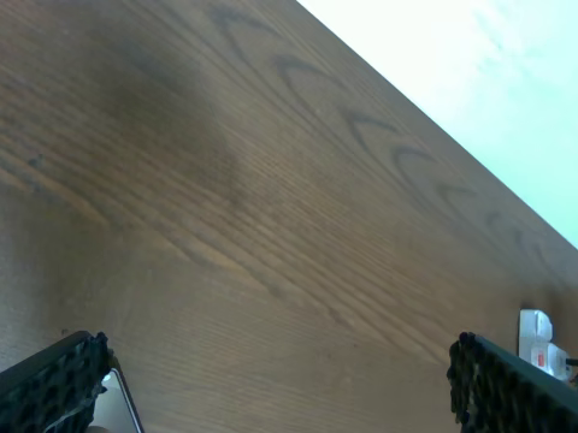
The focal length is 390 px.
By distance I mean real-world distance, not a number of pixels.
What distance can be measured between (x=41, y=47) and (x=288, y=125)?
0.24 meters

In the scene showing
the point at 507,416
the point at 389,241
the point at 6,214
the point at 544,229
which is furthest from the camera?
the point at 544,229

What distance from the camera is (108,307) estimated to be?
0.30 m

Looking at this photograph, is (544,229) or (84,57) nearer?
(84,57)

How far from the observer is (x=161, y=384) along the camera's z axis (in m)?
0.31

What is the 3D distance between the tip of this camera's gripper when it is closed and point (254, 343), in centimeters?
28.8

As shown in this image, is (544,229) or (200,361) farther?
(544,229)

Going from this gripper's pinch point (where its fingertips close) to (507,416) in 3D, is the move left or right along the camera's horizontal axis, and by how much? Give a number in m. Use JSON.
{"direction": "right", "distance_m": 0.049}

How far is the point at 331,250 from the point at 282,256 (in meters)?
0.07

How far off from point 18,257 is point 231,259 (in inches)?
6.70

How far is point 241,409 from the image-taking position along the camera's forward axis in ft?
1.15

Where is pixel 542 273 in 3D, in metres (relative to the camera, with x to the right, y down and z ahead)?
(0.481, 0.109, 0.748)

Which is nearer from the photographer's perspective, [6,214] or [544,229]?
[6,214]

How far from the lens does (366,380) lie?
1.454 ft

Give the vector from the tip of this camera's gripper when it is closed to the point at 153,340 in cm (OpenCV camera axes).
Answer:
(-10.8, 6.8, 22.1)

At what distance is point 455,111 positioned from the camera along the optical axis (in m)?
0.59

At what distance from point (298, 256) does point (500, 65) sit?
36.1cm

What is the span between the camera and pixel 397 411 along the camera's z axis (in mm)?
462

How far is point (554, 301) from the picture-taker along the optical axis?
759mm

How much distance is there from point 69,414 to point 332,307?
0.36 metres

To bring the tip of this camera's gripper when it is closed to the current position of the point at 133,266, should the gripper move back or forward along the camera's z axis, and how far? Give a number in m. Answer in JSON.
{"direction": "forward", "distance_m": 0.221}

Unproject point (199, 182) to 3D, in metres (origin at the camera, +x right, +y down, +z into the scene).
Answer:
(-0.084, -0.032, 0.365)

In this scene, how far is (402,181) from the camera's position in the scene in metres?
0.54

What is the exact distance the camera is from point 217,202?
372mm

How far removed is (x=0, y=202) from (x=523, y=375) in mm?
320

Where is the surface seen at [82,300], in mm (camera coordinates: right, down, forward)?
(-156, 63, 291)

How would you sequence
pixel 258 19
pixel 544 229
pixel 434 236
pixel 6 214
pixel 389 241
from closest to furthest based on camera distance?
pixel 6 214 < pixel 258 19 < pixel 389 241 < pixel 434 236 < pixel 544 229
